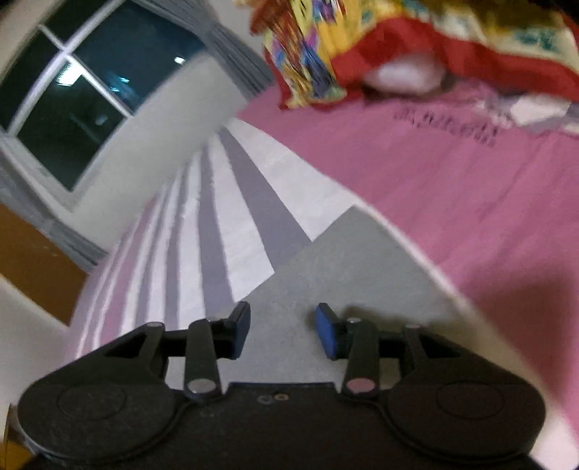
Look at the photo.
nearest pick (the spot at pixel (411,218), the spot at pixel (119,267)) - the spot at pixel (411,218)
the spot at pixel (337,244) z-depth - 245 millimetres
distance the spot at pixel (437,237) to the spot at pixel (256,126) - 645 millimetres
